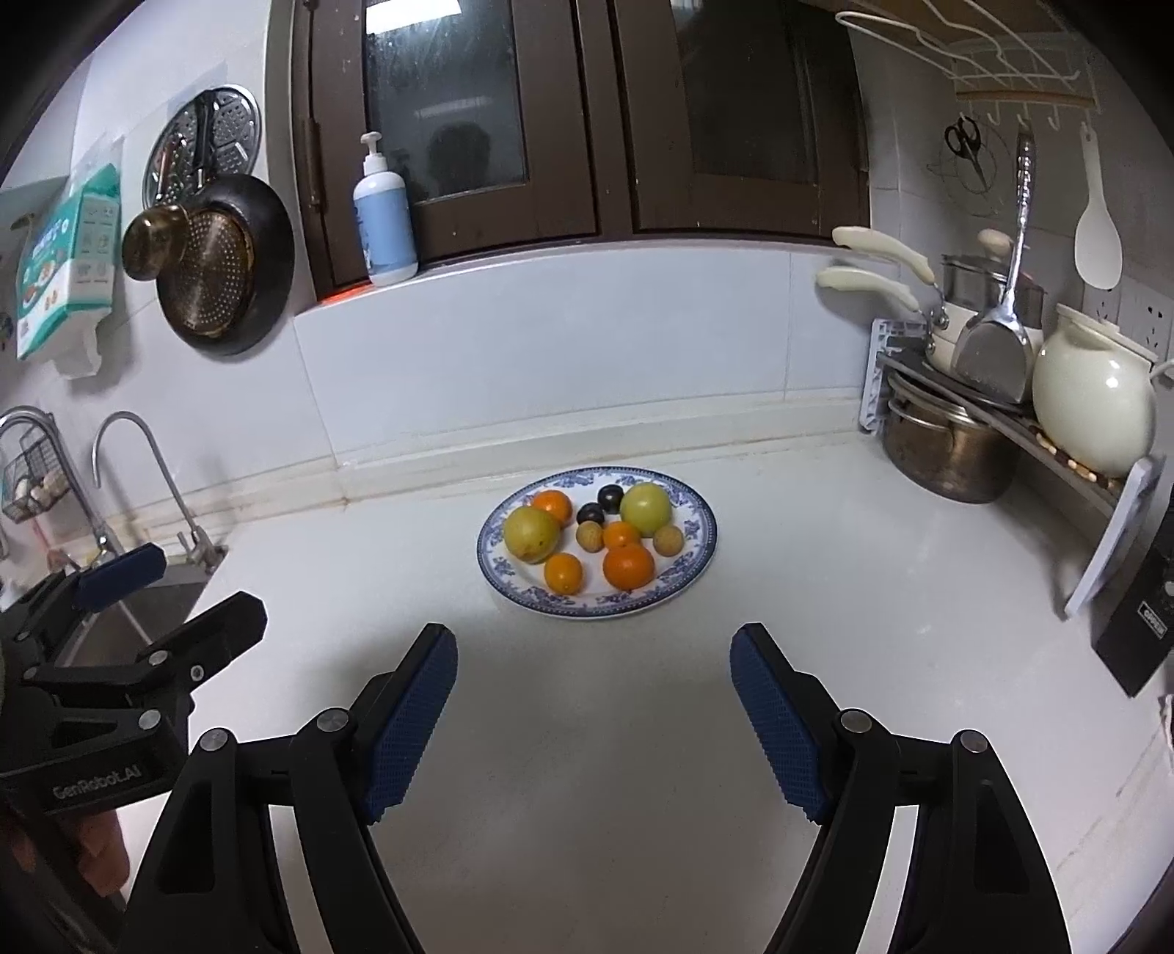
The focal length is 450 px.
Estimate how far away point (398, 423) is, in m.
0.494
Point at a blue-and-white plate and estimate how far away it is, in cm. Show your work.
Position in the image: (519, 581)
Opposite edges: (478, 554), (716, 530)
Size in pixels = sqrt((716 - 478)^2 + (554 - 530)^2) = 239 px
Physical size ≈ 21.4 cm
Distance = focal length * physical size / size in pixels = 450 * 21.4 / 239 = 40.3 cm
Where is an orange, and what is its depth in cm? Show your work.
Position in the image: (629, 568)
Opposite edges: (603, 575), (653, 559)
Size in pixels = sqrt((653 - 603)^2 + (575 - 559)^2) = 52 px
Physical size ≈ 4.0 cm
Distance = focal length * physical size / size in pixels = 450 * 4.0 / 52 = 34.6 cm
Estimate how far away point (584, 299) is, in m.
0.446
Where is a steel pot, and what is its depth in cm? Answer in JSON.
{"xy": [947, 452], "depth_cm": 38.5}
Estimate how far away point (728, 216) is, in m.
0.459
